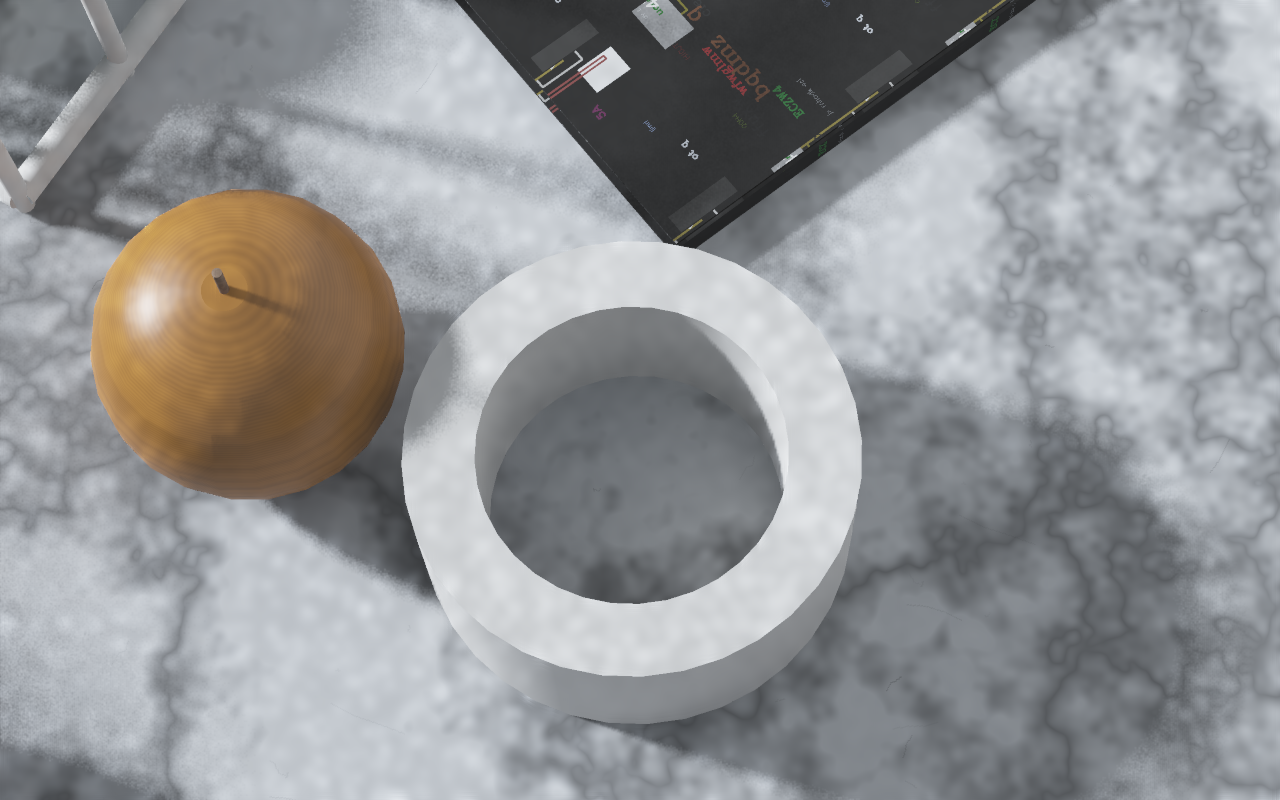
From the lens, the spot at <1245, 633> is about 67 cm away.
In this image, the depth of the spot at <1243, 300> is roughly 70 cm.
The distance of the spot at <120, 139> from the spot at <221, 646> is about 15 cm.
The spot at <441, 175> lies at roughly 72 cm from the camera.
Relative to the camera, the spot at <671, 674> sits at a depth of 62 cm.
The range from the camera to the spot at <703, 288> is 65 cm.
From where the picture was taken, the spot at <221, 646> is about 67 cm away.
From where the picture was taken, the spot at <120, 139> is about 73 cm away.
